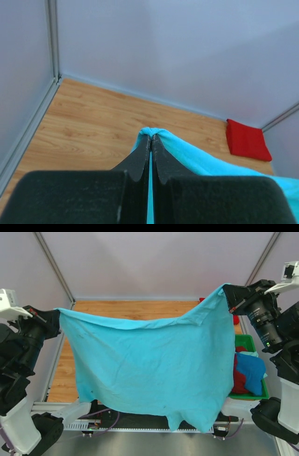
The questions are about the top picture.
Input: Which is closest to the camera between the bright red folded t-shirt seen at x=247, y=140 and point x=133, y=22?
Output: Point x=133, y=22.
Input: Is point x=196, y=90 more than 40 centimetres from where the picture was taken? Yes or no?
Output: Yes.
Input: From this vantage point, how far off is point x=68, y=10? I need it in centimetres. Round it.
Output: About 63 centimetres.
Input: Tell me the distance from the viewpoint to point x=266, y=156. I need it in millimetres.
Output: About 942 millimetres.
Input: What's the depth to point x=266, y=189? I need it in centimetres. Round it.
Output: About 3 centimetres.
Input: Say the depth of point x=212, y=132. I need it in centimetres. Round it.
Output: About 95 centimetres.
